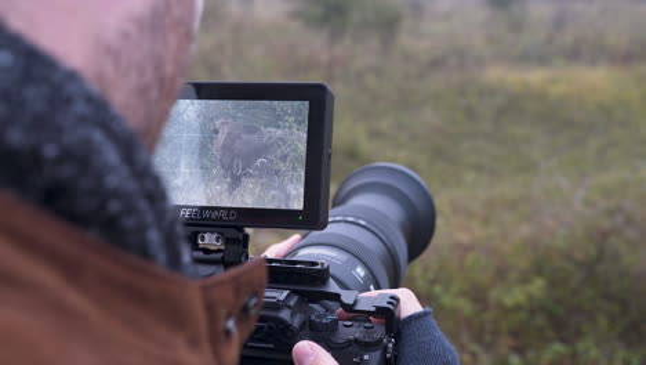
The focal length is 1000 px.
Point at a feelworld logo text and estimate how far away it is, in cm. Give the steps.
Location: (207, 214)
Edge pixels: (180, 213), (236, 214)
Apparent span = sqrt((236 - 180)**2 + (214 - 213)**2) = 56 px
Real span ~ 3.7 cm
Distance from the camera = focal length * real span / apparent span = 1000 * 3.7 / 56 = 66.1 cm
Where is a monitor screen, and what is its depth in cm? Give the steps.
Location: (235, 154)
Edge pixels: (155, 154), (305, 152)
Apparent span = sqrt((305 - 155)**2 + (154 - 152)**2) = 150 px
Real span ~ 9.9 cm
Distance from the camera = focal length * real span / apparent span = 1000 * 9.9 / 150 = 66.0 cm
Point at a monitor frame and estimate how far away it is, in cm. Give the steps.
Location: (312, 156)
Edge pixels: (265, 227), (286, 83)
Apparent span = sqrt((286 - 265)**2 + (227 - 83)**2) = 146 px
Real span ~ 9.5 cm
Distance from the camera = focal length * real span / apparent span = 1000 * 9.5 / 146 = 65.1 cm
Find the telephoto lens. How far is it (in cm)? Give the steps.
Location: (373, 228)
Edge pixels: (330, 275), (421, 179)
Apparent span = sqrt((421 - 330)**2 + (275 - 179)**2) = 132 px
Real span ~ 11.2 cm
Distance from the camera = focal length * real span / apparent span = 1000 * 11.2 / 132 = 84.8 cm
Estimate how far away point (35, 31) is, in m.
0.386
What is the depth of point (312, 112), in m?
0.651
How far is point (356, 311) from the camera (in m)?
0.670
